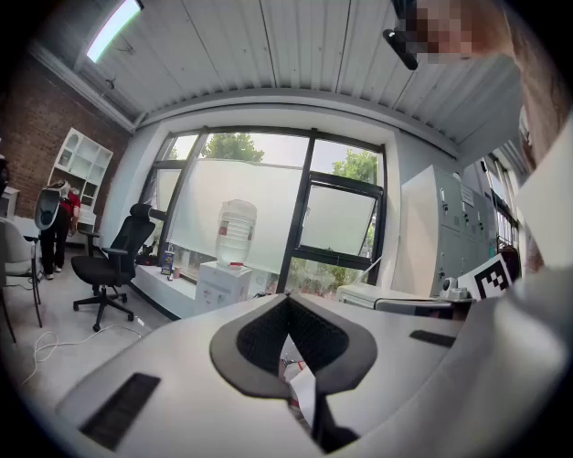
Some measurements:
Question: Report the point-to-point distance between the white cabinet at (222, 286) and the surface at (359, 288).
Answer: Roughly 2.5 feet

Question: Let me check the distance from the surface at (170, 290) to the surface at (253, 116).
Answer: Roughly 7.4 feet

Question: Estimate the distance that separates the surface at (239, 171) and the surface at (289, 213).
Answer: Roughly 2.7 feet

